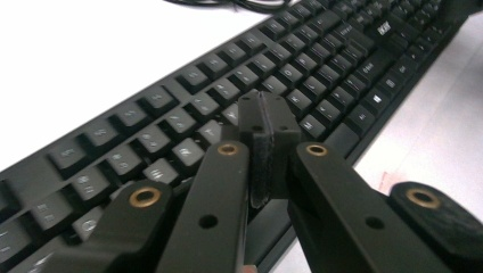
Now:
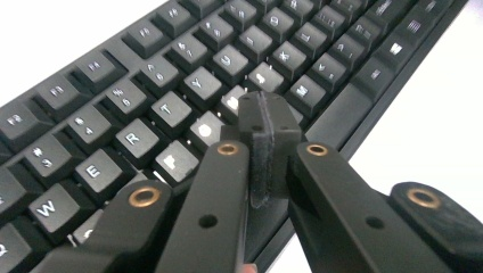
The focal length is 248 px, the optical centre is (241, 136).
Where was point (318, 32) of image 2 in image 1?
[319, 83]
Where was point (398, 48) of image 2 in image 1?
[378, 99]
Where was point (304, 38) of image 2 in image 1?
[309, 87]
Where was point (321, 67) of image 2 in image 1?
[322, 109]
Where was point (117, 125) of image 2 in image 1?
[173, 141]
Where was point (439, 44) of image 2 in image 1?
[409, 98]
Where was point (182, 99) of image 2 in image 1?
[221, 125]
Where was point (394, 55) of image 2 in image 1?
[376, 103]
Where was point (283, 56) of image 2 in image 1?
[294, 100]
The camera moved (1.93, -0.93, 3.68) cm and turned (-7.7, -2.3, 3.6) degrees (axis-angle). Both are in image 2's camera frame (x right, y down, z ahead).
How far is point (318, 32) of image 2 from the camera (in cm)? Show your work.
Match in image 1: (319, 83)
Lens distortion: small
With the camera's turn undone = (319, 83) rotated by (7.7, 2.3, -3.6) degrees = (329, 40)
Disparity in x = 329 − 318 = 11 px
Pixels from centre = 329 − 241 = 88 px
Depth = (focal length × move right − pixels from centre × move ahead) / disparity = (248 × 1.93 − 88 × 3.68) / 11 = (478.64 − 323.84) / 11 = 154.8 / 11 = 14.1 cm
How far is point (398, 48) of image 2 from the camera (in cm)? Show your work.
Match in image 1: (378, 99)
Lens distortion: small
With the camera's turn undone = (378, 99) rotated by (7.7, 2.3, -3.6) degrees = (392, 53)
Disparity in x = 392 − 398 = -6 px, too small to triangulate
Depth by eye ≈ 13.6 cm
